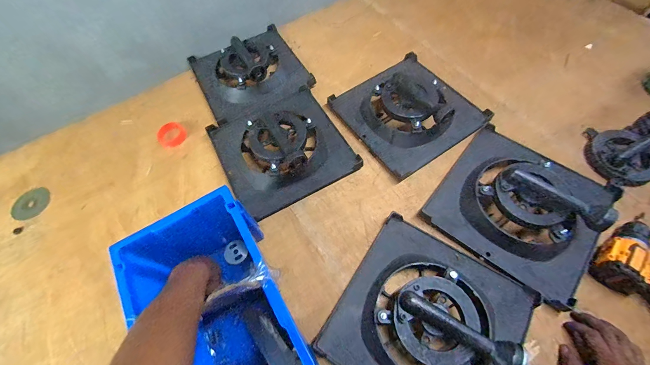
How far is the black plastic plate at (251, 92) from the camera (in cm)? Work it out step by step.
Opposite edges: (204, 96), (296, 56)
Real size: about 28.6 cm
Size in pixels = sqrt((296 - 204)^2 + (96 - 56)^2) = 100 px
Focal length: about 280 px
Depth = focal length * real size / size in pixels = 280 * 28.6 / 100 = 80.1 cm
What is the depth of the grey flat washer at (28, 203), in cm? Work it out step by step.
Opposite edges: (11, 216), (50, 192)
Real size: about 11.3 cm
Size in pixels = sqrt((50 - 11)^2 + (216 - 192)^2) = 46 px
Depth = focal length * real size / size in pixels = 280 * 11.3 / 46 = 68.8 cm
